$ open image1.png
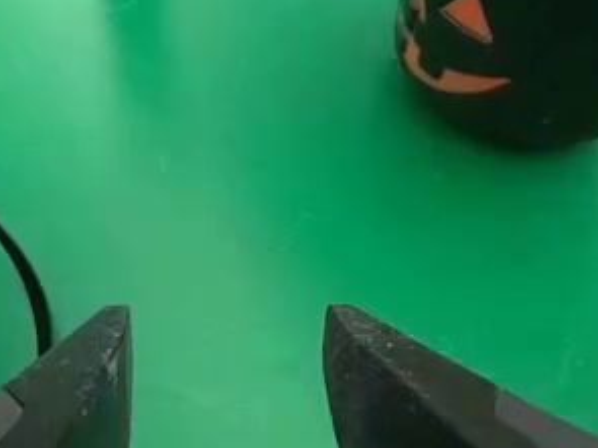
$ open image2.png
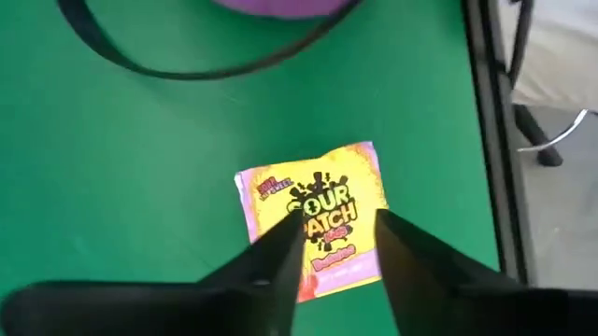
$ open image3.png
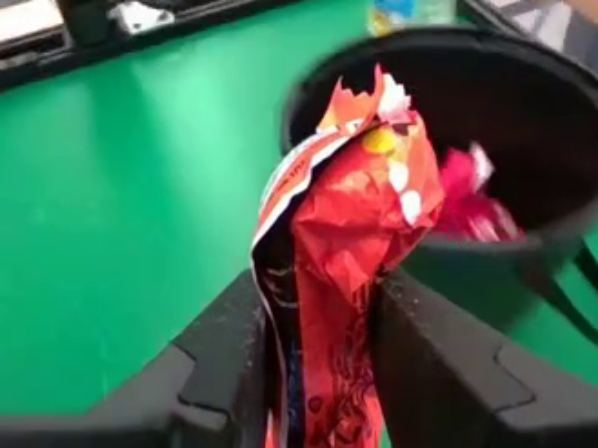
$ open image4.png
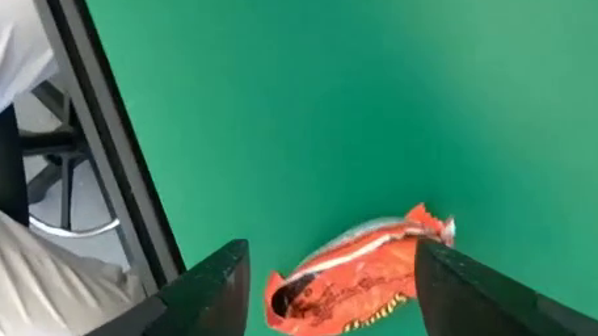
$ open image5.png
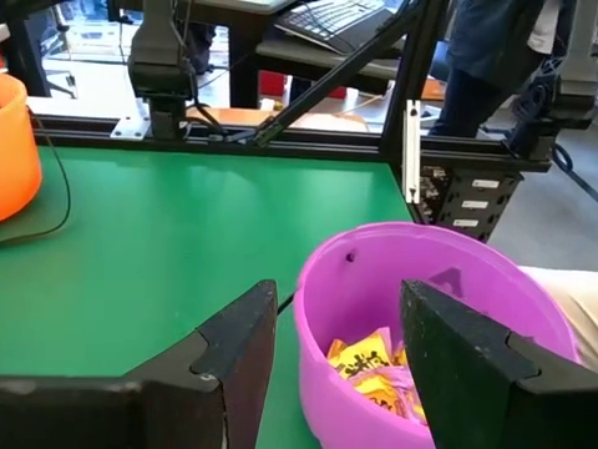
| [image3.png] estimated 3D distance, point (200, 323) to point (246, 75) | 20.6 inches |
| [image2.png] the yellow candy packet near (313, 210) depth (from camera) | 6.4 inches |
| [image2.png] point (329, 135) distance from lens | 6.8 inches |
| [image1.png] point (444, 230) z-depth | 15.1 inches |
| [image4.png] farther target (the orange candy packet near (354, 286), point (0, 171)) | point (0, 171) |
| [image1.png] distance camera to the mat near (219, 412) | 12.0 inches |
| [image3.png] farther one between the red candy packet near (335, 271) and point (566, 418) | the red candy packet near (335, 271) |
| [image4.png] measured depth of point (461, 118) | 5.9 inches |
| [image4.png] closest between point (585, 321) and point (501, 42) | point (585, 321) |
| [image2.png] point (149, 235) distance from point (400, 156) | 5.8 inches |
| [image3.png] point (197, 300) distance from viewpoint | 16.2 inches |
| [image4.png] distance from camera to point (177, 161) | 7.0 inches |
